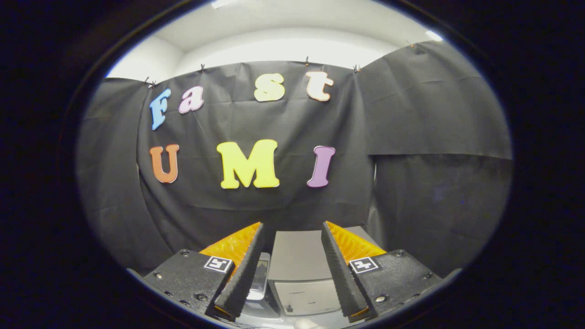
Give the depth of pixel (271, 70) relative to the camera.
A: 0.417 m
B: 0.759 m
B
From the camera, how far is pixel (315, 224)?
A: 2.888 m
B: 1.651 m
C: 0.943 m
C
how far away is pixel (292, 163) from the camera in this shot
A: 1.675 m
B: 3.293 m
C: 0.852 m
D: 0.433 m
C
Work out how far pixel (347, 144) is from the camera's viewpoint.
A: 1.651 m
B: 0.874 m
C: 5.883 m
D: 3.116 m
B
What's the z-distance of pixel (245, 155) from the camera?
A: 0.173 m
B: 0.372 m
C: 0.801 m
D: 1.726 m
C
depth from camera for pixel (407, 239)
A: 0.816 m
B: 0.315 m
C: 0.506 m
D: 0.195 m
C
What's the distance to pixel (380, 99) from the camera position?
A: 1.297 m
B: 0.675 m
B
